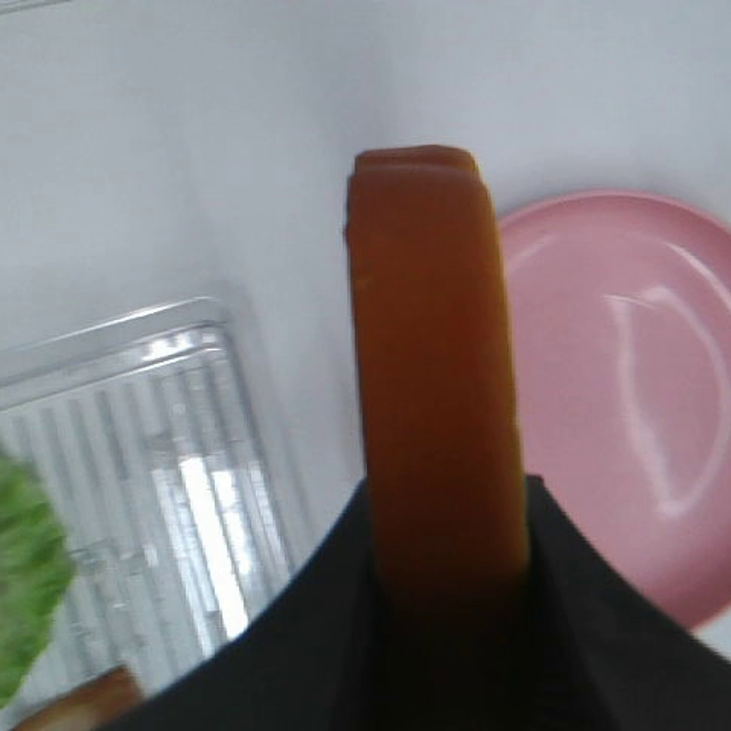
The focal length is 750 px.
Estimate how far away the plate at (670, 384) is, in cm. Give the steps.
Real size ≈ 19.7 cm
Edge pixels: (649, 196), (693, 626)
Size in the image = √((693 - 649)² + (626 - 196)²) = 432 px
Depth = focal length × real size / size in the image = 750 × 19.7 / 432 = 34.2 cm
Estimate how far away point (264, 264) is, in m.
0.34
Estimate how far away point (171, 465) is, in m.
0.33
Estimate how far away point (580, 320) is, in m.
0.36
